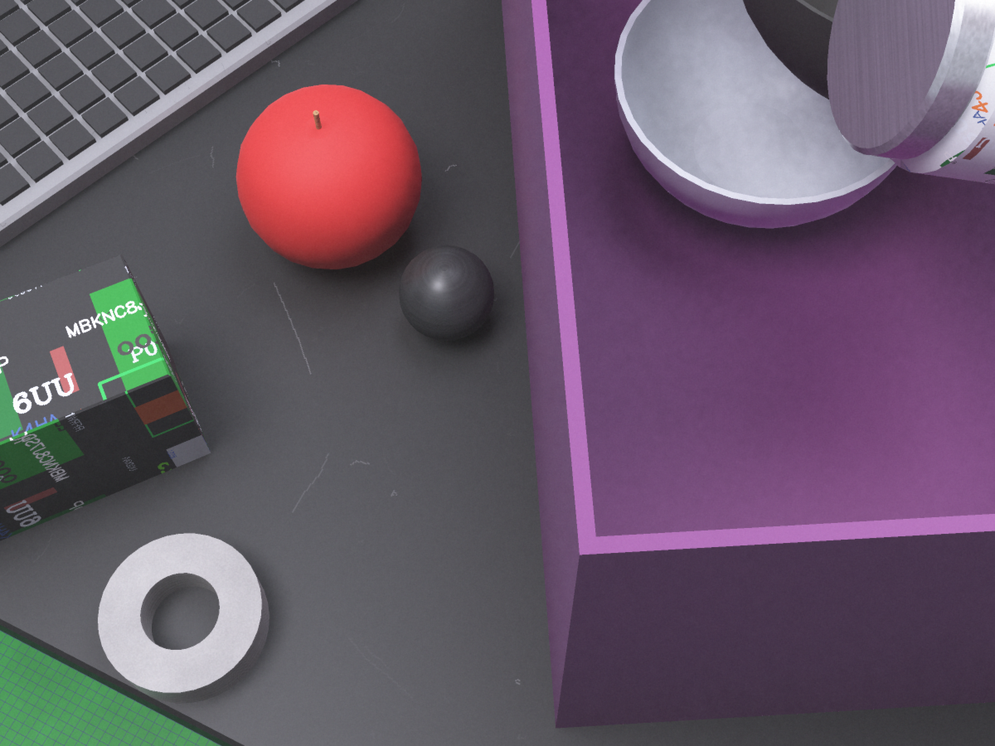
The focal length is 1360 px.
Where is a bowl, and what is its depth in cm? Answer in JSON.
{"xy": [732, 119], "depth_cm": 66.5}
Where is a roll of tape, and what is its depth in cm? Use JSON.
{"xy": [167, 576], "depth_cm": 55.4}
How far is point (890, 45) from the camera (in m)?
0.431
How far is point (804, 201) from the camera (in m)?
0.576
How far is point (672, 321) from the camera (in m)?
0.621
